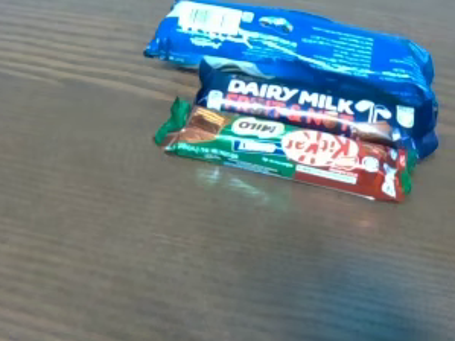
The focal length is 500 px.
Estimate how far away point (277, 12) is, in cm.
29.8
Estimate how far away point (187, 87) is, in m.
0.317
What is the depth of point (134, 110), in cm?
30.2
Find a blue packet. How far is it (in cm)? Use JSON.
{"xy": [302, 47], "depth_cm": 29.0}
